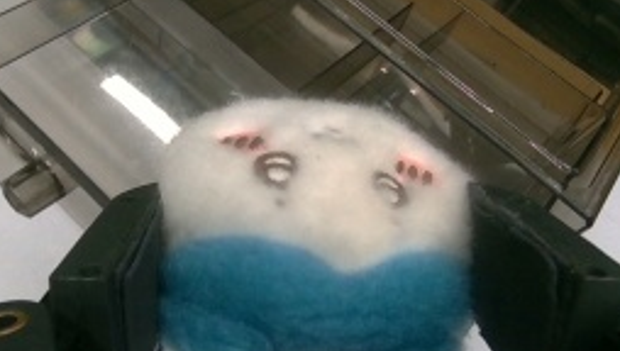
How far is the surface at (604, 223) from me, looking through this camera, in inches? The surface at (604, 223) sits about 11.7 in away.
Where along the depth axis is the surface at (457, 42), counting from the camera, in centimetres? Roughly 25.5 cm.
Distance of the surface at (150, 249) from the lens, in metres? I'd say 0.078 m.
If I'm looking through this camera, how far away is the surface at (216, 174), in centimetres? About 8.2 cm from the camera.
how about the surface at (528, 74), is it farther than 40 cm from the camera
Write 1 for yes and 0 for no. 0
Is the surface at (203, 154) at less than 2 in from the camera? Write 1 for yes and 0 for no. 0
